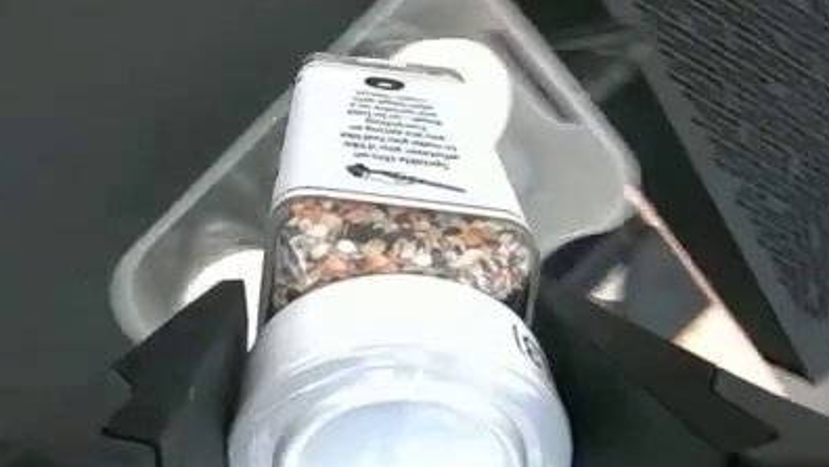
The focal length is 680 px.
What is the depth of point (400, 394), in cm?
8.1
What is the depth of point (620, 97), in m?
0.720
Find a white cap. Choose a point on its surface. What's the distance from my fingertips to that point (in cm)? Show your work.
Where the fingertips would meet: pixel (391, 311), depth ≈ 10.9 cm
White cap: pixel (402, 451), depth ≈ 8.6 cm
Ahead = object depth − fingertip depth = 8.6 − 10.9 = -2.3 cm
Right of the fingertips ≈ -0.1 cm
Down from the fingertips ≈ 1.4 cm
Total distance = √(ahead² + right² + down²) = √((-2.3)² + (-0.1)² + 1.4²) = 2.7 cm
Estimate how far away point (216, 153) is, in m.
0.341
